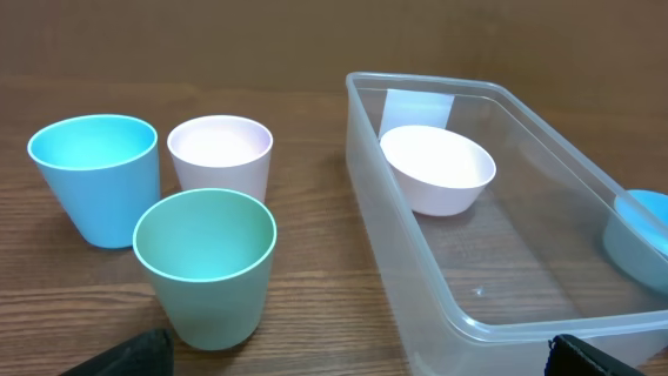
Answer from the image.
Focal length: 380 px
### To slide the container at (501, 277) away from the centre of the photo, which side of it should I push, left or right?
left

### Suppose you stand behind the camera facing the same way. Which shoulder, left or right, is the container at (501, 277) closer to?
right

